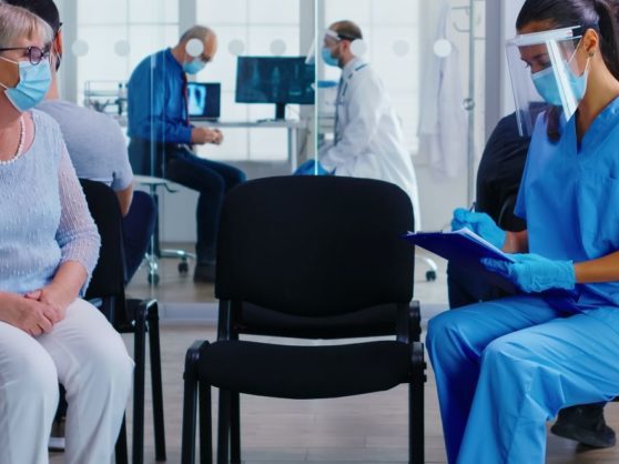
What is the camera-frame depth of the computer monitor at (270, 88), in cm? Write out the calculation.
Opposite edges: (234, 90), (315, 90)
Real span across the view: about 34.0 cm
Span in pixels = 315 - 234 = 81 px
Focal length: about 1400 px
Depth = focal length * real span / span in pixels = 1400 * 34.0 / 81 = 587.7 cm
